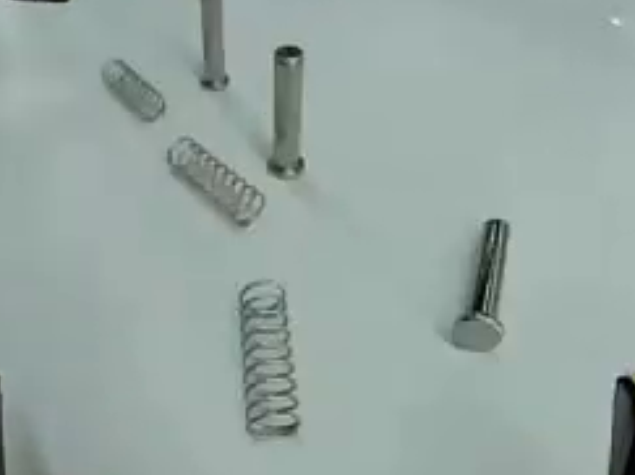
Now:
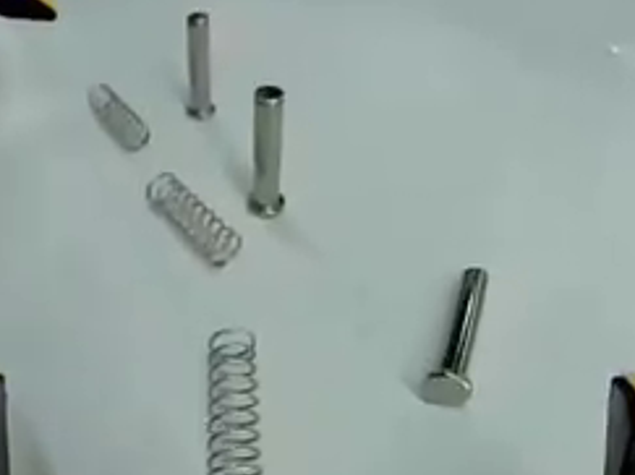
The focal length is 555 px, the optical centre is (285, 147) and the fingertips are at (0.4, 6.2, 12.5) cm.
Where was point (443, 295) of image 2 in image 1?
[466, 246]
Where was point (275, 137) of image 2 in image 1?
[295, 98]
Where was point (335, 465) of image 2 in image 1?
[371, 414]
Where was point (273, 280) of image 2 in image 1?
[298, 237]
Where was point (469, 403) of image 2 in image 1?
[498, 348]
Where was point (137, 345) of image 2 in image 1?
[164, 305]
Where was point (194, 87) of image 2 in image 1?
[208, 59]
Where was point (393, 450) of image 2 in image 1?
[423, 400]
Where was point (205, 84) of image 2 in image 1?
[218, 56]
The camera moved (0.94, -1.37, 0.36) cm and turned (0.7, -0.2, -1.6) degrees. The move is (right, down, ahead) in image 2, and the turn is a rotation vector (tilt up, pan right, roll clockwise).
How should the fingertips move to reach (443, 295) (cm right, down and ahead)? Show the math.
In image 1: (466, 246)
Lens distortion: too large to triangulate
Depth by eye ≈ 20.5 cm
Right of the camera ≈ 6.2 cm
Down from the camera ≈ 5.8 cm
From the fingertips = (right, down, depth) - fingertips = (6.2, 5.8, 20.5) - (0.4, 6.2, 12.5) = (5.8, -0.4, 8.0) cm
If I closed now, would that point be between the fingertips? no
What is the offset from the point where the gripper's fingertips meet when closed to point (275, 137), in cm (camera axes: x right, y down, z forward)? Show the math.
In image 1: (295, 98)
Lens distortion: small
Corrected for the turn = (295, 98) rotated by (-0.7, 0.2, 1.6) degrees = (298, 105)
Disparity in y = 105 - 137 = -32 px
Pixels from centre = 105 - 147 = -42 px
Depth = (focal length · move down - pixels from centre · move ahead) / disparity = (555 · (-1.37) - (-42) · 0.36) / (-32) = (-760.35 - (-15.12)) / (-32) = -745.23 / (-32) = 23.3 cm
Right of the camera = (x - centre x) · depth / focal length = (275 - 285) · 23.3 / 555 = -0.4 cm
Down from the camera = (y - centre y) · depth / focal length = (137 - 147) · 23.3 / 555 = -0.4 cm
From the fingertips = (right, down, depth) - fingertips = (-0.4, -0.4, 23.3) - (0.4, 6.2, 12.5) = (-0.8, -6.6, 10.8) cm
If I closed now, would that point be between the fingertips? no
